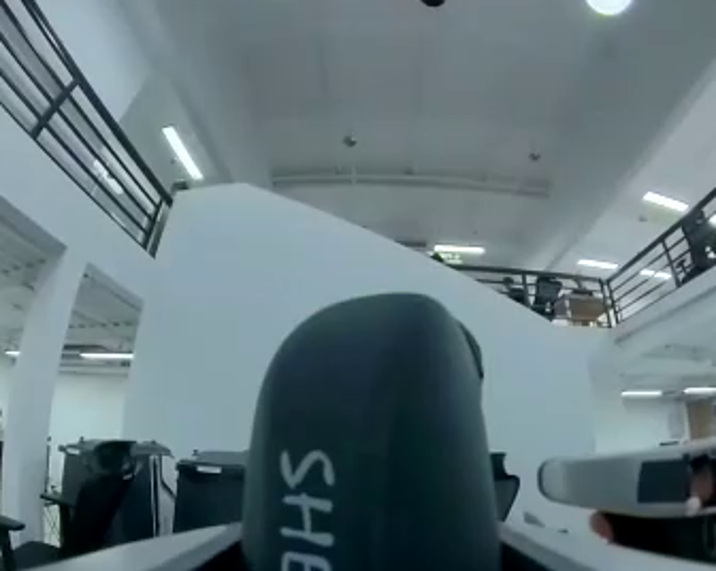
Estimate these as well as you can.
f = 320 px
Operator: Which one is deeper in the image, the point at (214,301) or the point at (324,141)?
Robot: point at (324,141)
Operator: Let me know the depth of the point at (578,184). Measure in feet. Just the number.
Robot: 17.8
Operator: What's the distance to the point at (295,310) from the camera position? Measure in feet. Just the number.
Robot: 8.1
